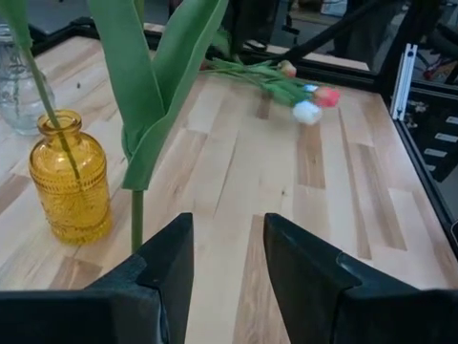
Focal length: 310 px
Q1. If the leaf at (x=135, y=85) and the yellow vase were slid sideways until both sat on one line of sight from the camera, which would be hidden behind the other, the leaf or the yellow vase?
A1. the yellow vase

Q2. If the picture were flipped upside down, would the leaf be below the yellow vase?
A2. yes

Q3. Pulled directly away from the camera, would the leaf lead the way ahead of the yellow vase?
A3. no

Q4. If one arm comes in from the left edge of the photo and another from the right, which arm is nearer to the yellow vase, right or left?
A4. left

